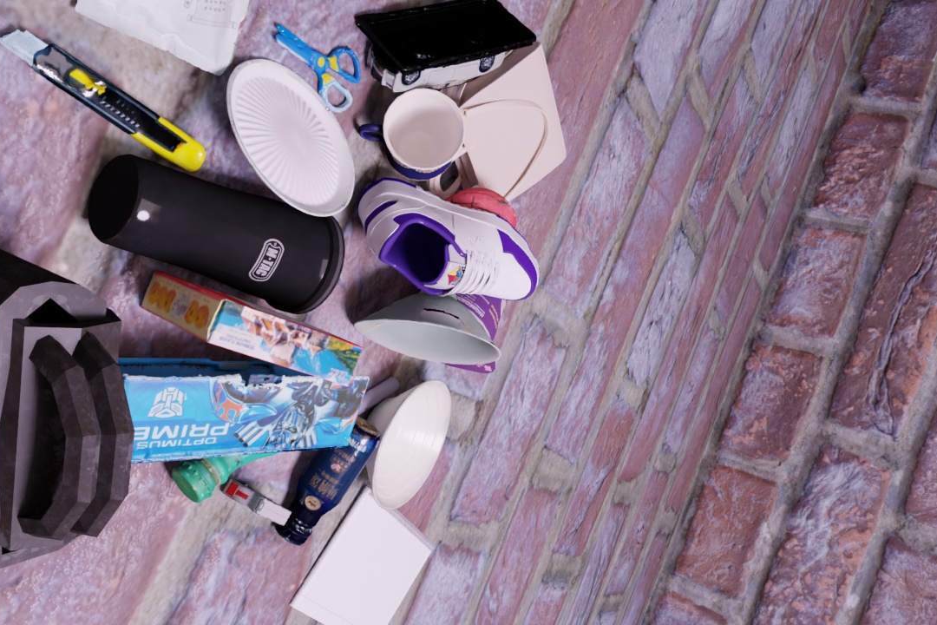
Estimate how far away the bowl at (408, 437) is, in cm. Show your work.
Opposite edges: (408, 389), (406, 503)
Physical size across the line of sight: about 14.7 cm
Size in the image = sqrt((408 - 406)^2 + (503 - 389)^2) = 114 px
Focal length: about 800 px
Distance = focal length * physical size / size in the image = 800 * 14.7 / 114 = 103.2 cm
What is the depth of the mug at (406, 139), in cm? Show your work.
Opposite edges: (391, 164), (456, 103)
Physical size across the line of sight: about 9.9 cm
Size in the image = sqrt((456 - 391)^2 + (164 - 103)^2) = 89 px
Distance = focal length * physical size / size in the image = 800 * 9.9 / 89 = 89.0 cm
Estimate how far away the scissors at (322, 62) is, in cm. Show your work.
Opposite edges: (276, 23), (343, 111)
Physical size across the line of sight: about 10.9 cm
Size in the image = sqrt((343 - 276)^2 + (111 - 23)^2) = 111 px
Distance = focal length * physical size / size in the image = 800 * 10.9 / 111 = 78.6 cm
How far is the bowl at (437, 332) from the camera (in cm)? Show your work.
Opposite edges: (354, 324), (500, 354)
Physical size across the line of sight: about 17.4 cm
Size in the image = sqrt((500 - 354)^2 + (354 - 324)^2) = 149 px
Distance = focal length * physical size / size in the image = 800 * 17.4 / 149 = 93.4 cm
